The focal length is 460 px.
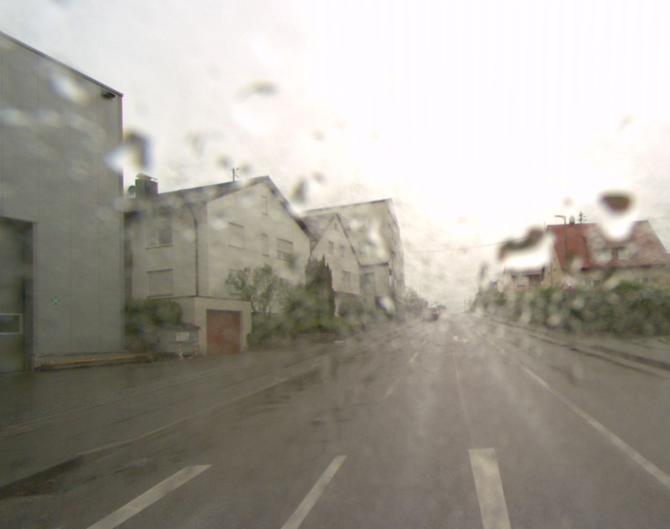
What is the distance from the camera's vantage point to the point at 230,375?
13.4 m

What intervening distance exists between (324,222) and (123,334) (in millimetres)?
30523

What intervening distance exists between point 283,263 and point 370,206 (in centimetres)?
3053

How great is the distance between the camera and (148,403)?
32.2 ft

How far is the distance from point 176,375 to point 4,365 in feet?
21.0

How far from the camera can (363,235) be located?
61788 mm

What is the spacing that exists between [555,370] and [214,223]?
21753mm

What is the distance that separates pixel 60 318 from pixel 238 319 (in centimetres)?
790

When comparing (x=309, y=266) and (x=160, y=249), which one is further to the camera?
(x=309, y=266)

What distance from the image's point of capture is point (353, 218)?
62849 millimetres

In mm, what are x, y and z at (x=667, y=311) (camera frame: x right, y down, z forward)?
(15247, 2010, 17849)

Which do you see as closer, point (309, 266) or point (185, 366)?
point (185, 366)

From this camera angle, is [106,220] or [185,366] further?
[106,220]

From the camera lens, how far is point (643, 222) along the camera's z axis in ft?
135

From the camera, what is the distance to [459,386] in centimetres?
904

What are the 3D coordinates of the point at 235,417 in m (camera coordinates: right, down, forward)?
(-1.62, 2.69, 8.46)

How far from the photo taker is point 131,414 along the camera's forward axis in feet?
28.9

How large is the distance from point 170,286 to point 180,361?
9487mm

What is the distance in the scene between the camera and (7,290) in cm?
1798

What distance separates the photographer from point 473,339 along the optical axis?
2141 centimetres

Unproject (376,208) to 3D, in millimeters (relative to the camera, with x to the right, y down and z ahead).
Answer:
(6146, -7250, 61255)

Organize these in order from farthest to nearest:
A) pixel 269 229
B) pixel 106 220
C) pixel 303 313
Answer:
1. pixel 269 229
2. pixel 303 313
3. pixel 106 220

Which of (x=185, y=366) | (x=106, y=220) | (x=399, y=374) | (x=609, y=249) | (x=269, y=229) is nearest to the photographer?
(x=399, y=374)
